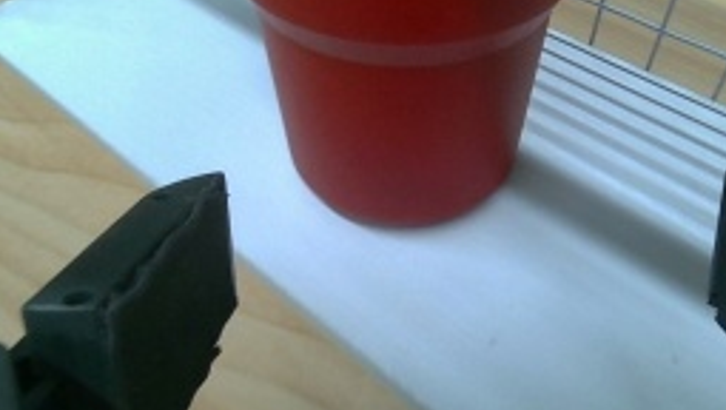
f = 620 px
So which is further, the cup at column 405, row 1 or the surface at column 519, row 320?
the surface at column 519, row 320
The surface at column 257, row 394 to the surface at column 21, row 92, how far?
around 16.4 centimetres
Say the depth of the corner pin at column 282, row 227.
corner pin not visible
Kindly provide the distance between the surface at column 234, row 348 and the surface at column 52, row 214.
around 8.2 centimetres
